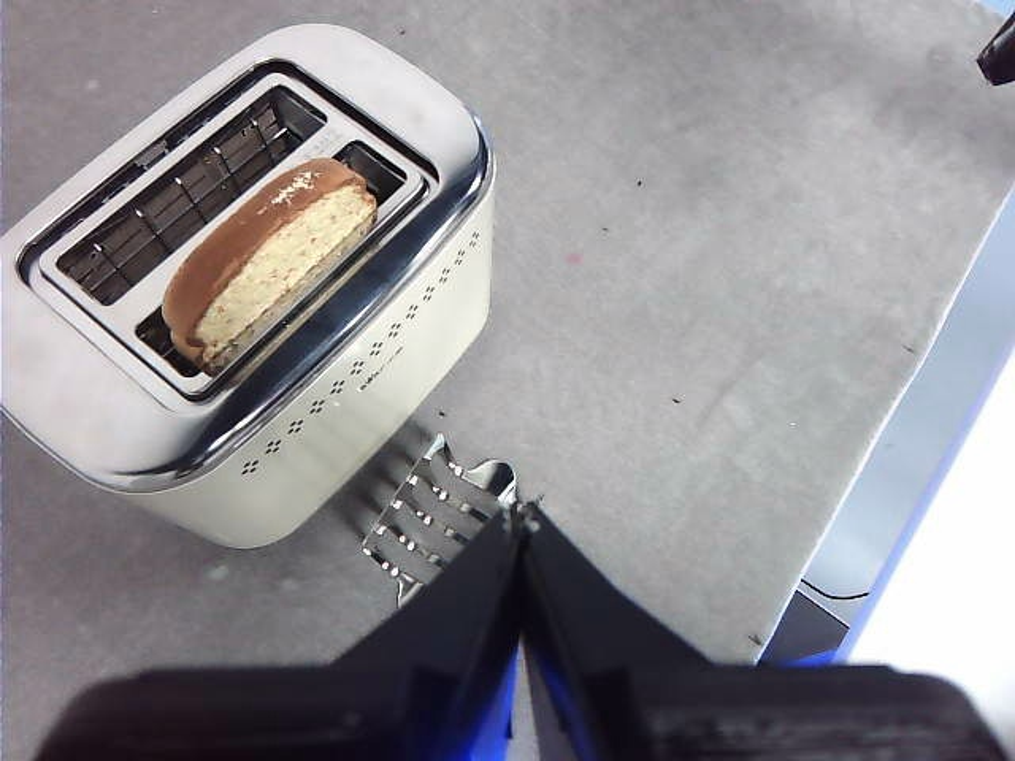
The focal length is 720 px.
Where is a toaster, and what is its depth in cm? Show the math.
Pixel: (319, 430)
Edge pixels: (66, 466), (444, 88)
Apparent span = √((444 - 66)² + (466 - 88)²) = 535 px
Real span ≈ 25.0 cm
Distance = focal length × real span / apparent span = 720 × 25.0 / 535 = 33.6 cm
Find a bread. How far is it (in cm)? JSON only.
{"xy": [271, 262], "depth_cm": 29.2}
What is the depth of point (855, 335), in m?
0.534
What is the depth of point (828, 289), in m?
0.548
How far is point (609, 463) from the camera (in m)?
0.489
